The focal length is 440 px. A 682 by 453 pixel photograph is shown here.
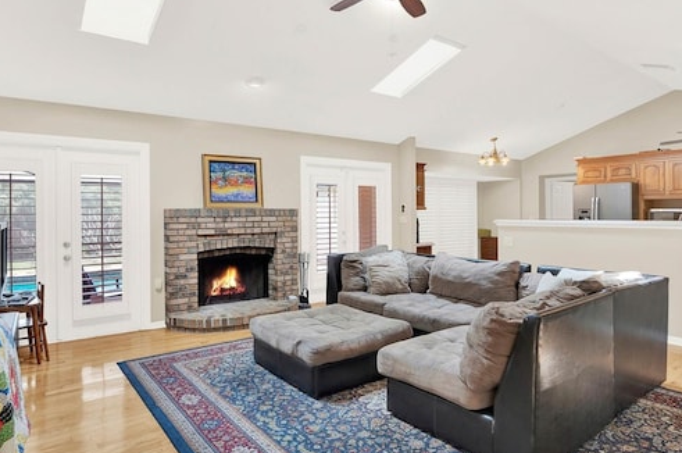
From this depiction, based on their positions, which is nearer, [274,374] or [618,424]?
[618,424]

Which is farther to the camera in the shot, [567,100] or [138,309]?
[567,100]

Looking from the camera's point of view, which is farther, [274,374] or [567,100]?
[567,100]

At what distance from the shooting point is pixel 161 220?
505cm

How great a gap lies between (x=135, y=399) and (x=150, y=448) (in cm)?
74

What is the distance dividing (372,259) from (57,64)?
3493 mm

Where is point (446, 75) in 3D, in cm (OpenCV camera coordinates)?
(128, -183, 523)

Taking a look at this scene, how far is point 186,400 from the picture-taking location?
121 inches

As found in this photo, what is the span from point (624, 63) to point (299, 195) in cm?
452

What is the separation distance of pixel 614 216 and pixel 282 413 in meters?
6.56

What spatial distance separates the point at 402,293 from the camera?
457 cm

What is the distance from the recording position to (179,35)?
3696 millimetres

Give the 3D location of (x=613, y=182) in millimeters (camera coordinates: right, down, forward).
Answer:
(4635, -748, 7423)

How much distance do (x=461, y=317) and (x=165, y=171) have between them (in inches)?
143

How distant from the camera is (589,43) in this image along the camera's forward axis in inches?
195

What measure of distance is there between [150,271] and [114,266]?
14.8 inches

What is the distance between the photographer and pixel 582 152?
8.28 meters

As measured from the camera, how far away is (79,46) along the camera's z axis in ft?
11.9

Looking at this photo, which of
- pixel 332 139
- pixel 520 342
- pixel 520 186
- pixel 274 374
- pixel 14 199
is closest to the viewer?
pixel 520 342

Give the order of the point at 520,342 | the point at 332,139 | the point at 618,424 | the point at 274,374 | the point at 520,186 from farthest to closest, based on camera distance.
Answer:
1. the point at 520,186
2. the point at 332,139
3. the point at 274,374
4. the point at 618,424
5. the point at 520,342

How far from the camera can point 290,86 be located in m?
4.88

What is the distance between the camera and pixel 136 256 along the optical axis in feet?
16.2

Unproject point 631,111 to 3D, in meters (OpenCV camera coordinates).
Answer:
(5.07, -2.01, 7.58)
